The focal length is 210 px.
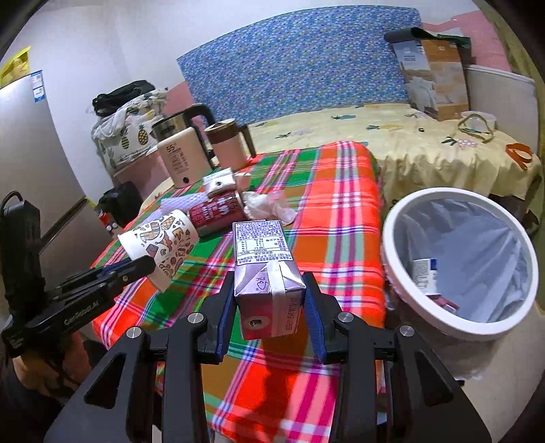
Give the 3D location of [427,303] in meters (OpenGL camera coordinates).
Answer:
(0.139, -0.066, -0.131)

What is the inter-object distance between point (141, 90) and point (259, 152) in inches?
37.92

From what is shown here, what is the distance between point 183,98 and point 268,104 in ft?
2.34

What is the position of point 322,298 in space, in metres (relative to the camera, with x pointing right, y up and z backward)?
(0.026, -0.034, -0.091)

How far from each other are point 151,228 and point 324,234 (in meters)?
0.20

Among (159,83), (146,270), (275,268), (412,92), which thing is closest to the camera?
(275,268)

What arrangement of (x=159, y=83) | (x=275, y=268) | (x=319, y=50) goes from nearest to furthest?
(x=275, y=268)
(x=319, y=50)
(x=159, y=83)

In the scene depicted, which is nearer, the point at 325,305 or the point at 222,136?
the point at 325,305

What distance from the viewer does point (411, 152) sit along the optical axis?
512 mm

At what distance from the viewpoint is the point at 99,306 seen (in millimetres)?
102

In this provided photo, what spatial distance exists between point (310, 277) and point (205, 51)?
1792 mm

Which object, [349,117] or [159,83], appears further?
[159,83]

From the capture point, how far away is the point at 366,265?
7.66 inches

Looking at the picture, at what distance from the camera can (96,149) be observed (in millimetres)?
1064

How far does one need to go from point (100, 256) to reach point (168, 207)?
254mm

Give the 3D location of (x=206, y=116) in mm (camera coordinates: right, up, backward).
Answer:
(-173, 316, -527)

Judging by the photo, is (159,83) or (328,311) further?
(159,83)

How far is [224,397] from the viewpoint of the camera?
12.7 cm

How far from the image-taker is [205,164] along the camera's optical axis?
0.59m

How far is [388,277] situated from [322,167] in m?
0.28

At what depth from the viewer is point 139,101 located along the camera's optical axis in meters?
0.93

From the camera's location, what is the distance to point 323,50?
3.318 feet

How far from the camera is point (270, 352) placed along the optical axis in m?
0.15
